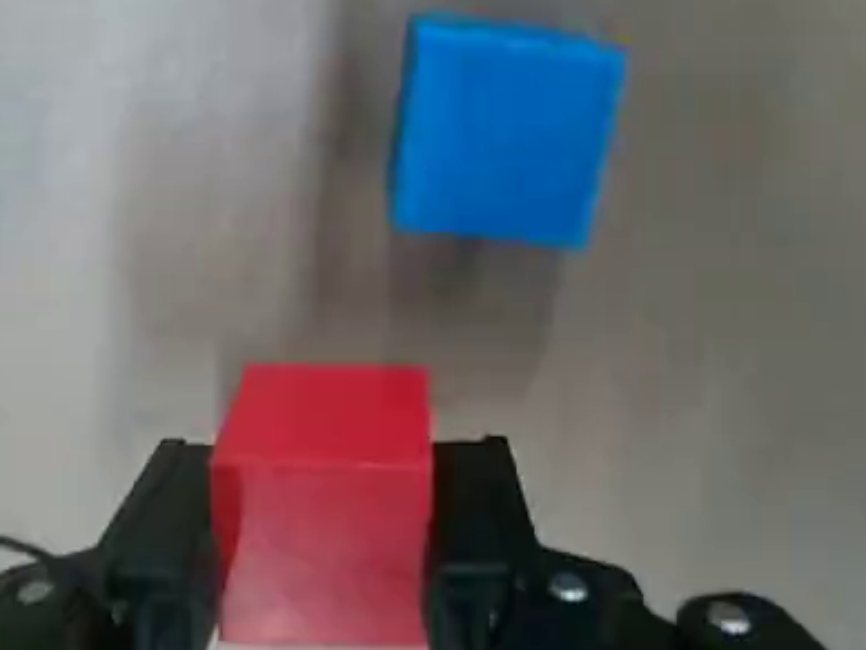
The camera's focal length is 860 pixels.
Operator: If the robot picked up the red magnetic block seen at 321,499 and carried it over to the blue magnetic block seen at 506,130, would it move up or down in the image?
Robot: Up.
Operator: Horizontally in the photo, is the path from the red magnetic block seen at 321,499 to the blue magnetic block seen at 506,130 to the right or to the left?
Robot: Right.
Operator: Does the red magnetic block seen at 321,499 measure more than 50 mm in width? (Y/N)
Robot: N.
